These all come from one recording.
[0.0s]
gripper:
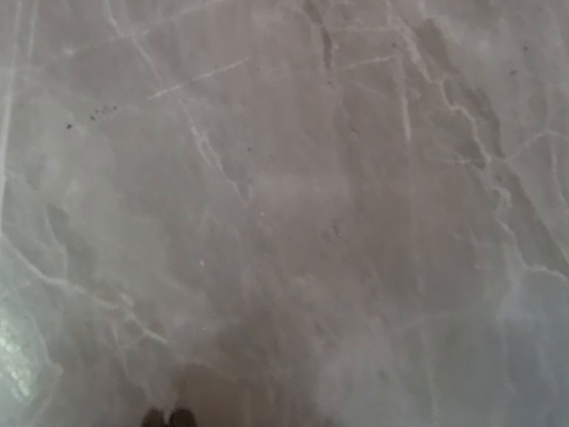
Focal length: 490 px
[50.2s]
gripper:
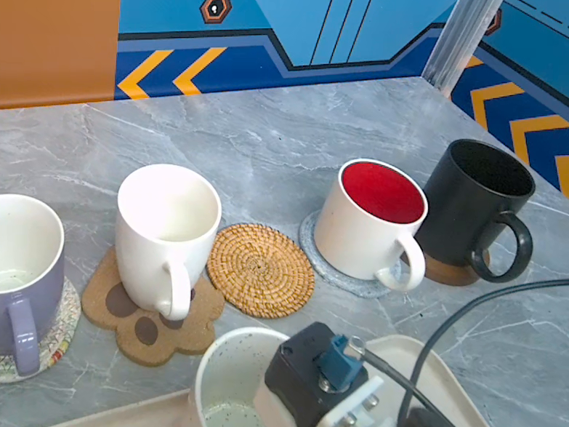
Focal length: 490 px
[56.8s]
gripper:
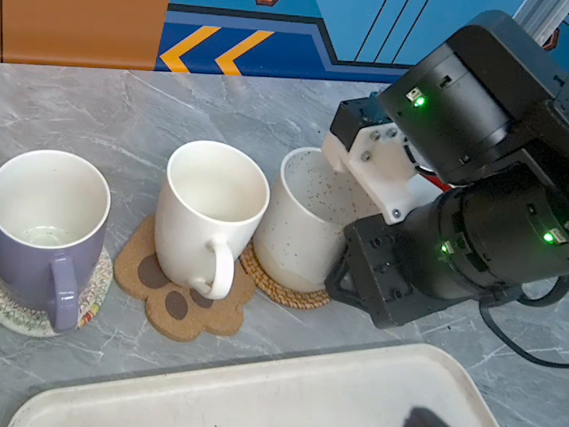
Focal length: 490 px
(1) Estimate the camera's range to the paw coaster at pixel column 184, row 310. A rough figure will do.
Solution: It's 41 cm away.
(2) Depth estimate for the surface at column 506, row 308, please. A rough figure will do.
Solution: Estimated at 58 cm.
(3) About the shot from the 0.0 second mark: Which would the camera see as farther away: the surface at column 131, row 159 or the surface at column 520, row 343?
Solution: Probably the surface at column 520, row 343.
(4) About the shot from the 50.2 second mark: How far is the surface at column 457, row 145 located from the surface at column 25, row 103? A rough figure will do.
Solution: It comes to 52 cm.
